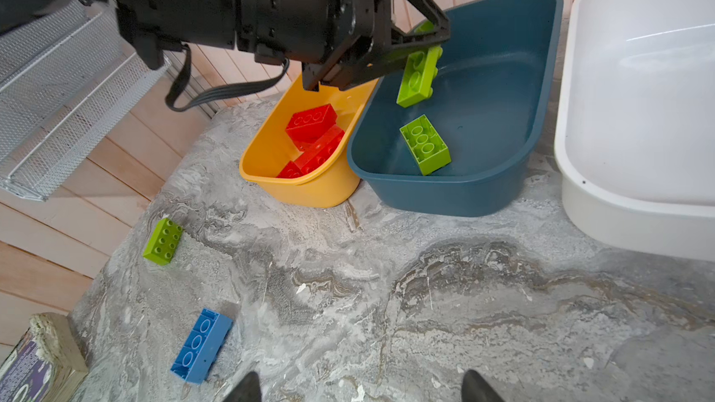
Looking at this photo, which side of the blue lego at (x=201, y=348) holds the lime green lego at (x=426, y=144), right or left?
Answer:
right
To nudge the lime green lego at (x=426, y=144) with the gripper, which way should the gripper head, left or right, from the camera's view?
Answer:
right
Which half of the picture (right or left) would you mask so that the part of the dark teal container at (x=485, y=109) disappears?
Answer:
right
